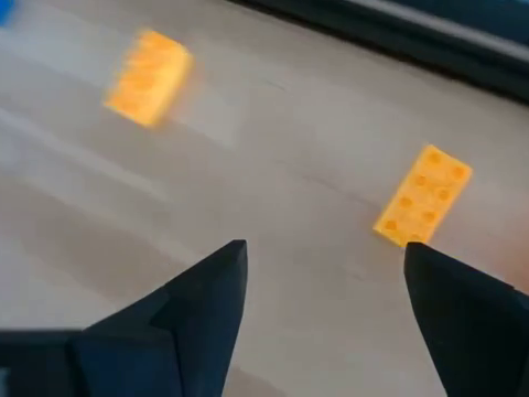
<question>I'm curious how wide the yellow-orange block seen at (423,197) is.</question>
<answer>1.3 in</answer>
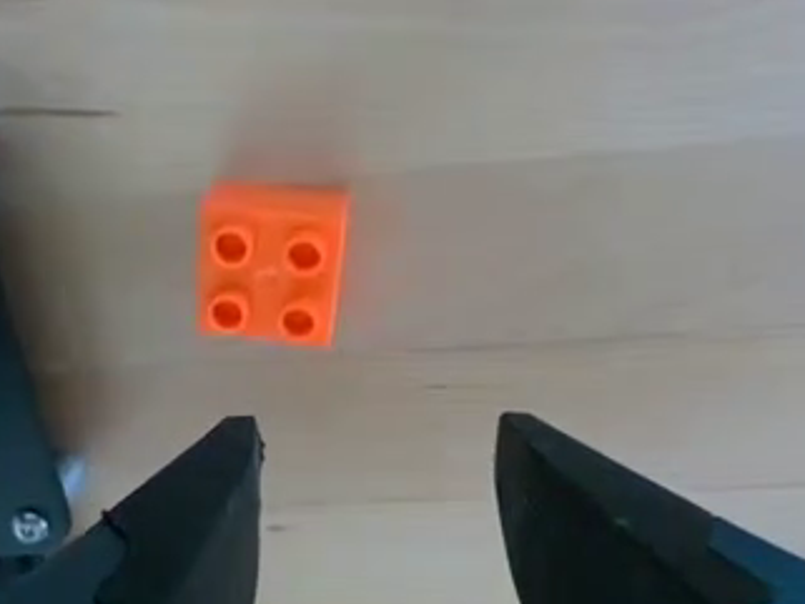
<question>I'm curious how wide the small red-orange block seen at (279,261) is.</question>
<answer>1.3 in</answer>
